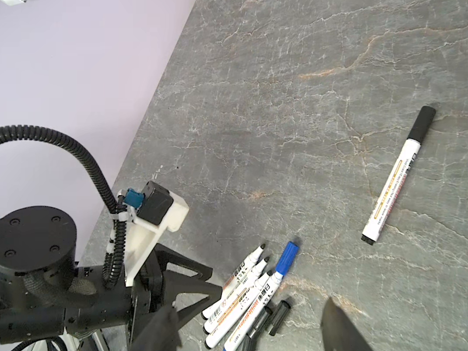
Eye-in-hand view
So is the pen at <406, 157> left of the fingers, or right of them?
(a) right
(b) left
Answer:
a
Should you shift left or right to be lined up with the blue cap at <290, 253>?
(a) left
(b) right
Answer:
b
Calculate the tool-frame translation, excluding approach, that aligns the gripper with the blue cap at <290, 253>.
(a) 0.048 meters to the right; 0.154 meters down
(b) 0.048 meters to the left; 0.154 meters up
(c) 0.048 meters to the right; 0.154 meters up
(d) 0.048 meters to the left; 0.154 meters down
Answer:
a
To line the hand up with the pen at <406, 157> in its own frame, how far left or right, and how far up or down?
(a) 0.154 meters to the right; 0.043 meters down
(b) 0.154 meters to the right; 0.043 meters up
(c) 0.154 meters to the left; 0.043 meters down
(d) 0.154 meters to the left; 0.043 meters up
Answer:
a
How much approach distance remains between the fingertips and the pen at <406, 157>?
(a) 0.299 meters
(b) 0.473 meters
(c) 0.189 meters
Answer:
c
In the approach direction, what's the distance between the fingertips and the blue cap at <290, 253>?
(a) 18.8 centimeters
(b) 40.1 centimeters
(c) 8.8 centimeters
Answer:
a
